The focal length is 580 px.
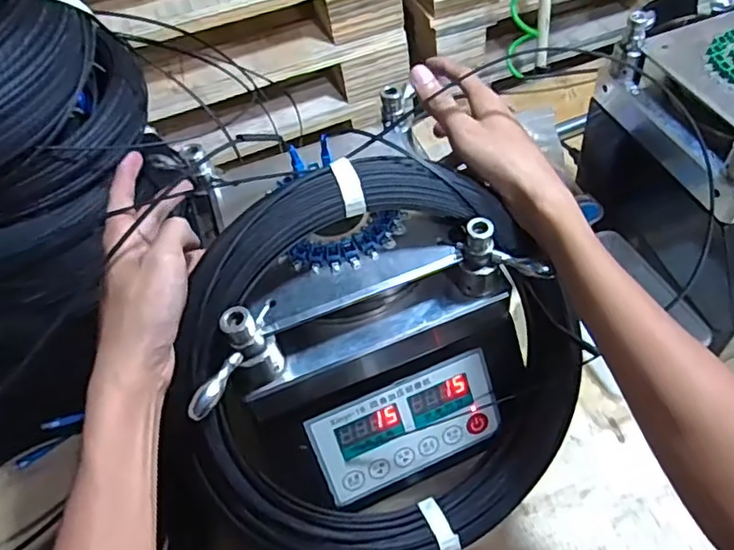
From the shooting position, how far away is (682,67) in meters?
0.517

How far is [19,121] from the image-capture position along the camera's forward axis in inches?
21.45

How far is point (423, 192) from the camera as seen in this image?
0.409 meters

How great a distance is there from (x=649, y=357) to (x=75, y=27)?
0.581 metres

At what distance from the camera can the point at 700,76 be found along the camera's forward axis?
0.510m

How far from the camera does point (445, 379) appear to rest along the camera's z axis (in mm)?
481

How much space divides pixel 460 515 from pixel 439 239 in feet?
0.736

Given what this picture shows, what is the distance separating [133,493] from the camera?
0.354m

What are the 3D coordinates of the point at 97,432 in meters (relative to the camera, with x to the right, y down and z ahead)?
(-0.146, 0.086, 0.354)

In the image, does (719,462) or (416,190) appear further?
(416,190)

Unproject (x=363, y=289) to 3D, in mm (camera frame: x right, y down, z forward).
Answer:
(0, 9, 425)

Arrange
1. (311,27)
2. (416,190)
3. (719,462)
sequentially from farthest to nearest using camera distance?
(311,27) → (416,190) → (719,462)

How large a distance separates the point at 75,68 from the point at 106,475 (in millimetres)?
398

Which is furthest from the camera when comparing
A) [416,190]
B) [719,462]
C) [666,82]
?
[666,82]

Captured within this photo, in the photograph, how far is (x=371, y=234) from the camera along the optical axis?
450 mm

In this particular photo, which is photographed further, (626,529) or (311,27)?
(311,27)

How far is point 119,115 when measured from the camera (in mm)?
621

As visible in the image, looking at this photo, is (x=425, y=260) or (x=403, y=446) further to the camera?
(x=403, y=446)

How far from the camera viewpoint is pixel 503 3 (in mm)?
921

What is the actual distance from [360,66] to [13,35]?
547 mm

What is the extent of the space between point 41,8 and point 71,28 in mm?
27

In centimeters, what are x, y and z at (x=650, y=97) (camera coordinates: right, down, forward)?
(28.6, -17.9, 54.6)

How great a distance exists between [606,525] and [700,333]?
21.6cm
